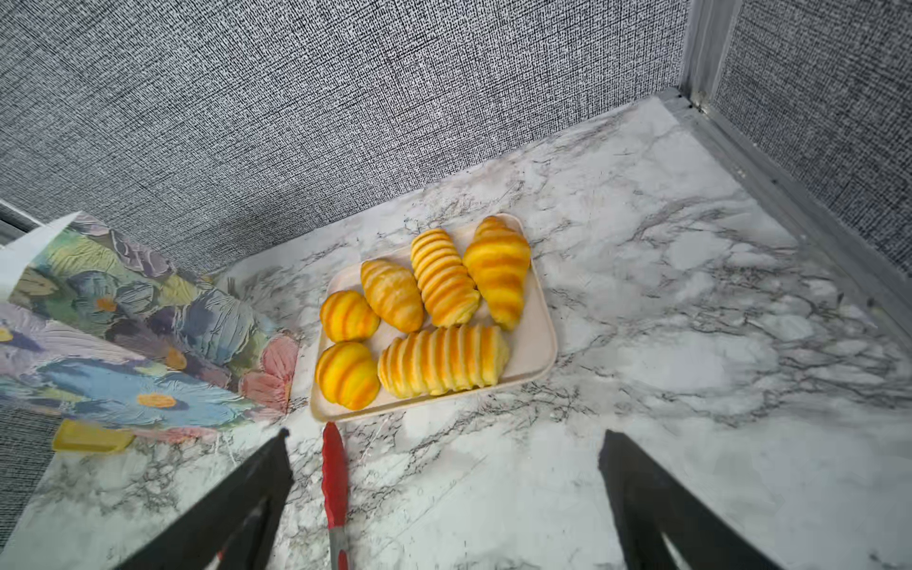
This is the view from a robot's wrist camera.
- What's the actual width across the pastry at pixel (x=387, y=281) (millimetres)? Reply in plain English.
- That'd be about 67 mm.
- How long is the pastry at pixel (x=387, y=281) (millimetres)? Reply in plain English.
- I'd guess 100 mm.
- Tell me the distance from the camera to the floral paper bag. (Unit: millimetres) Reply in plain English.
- Maybe 283 mm.
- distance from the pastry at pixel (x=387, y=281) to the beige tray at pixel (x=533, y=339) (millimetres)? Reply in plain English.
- About 187 mm apart.
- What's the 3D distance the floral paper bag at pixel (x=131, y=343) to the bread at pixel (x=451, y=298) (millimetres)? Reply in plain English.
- I get 301 mm.
